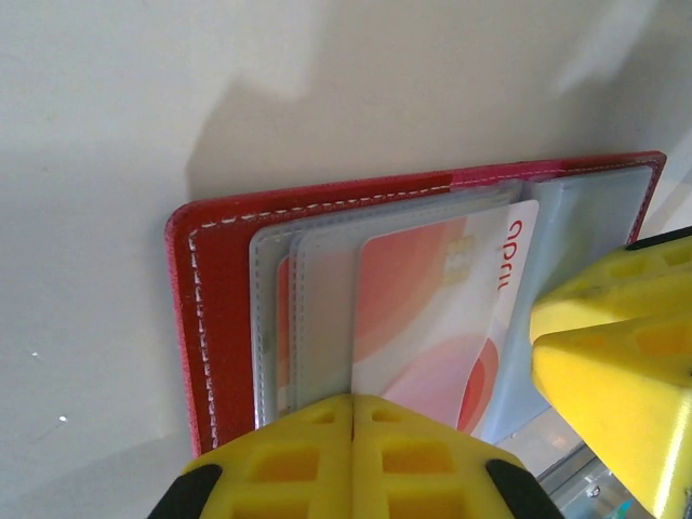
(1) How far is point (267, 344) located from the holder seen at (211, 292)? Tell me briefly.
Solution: 1.6 centimetres or so.
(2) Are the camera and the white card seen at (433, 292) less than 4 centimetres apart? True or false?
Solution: false
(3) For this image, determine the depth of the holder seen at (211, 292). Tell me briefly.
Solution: The holder seen at (211, 292) sits about 6.8 centimetres away.
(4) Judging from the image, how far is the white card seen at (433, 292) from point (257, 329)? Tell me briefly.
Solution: I'd say 4.1 centimetres.
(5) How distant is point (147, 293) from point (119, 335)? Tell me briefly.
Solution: Close to 0.8 centimetres.
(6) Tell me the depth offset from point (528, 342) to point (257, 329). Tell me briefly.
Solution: Approximately -5.4 centimetres.
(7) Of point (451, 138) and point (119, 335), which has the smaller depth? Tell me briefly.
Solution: point (119, 335)
